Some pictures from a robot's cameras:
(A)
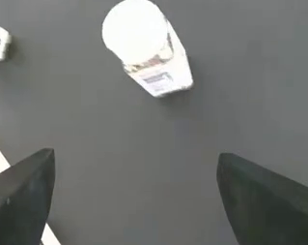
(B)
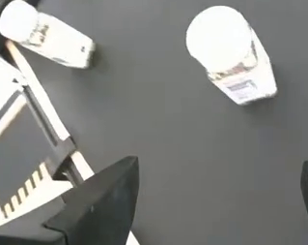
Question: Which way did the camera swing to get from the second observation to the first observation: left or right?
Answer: Right.

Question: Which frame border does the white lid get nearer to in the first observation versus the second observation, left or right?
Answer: Left.

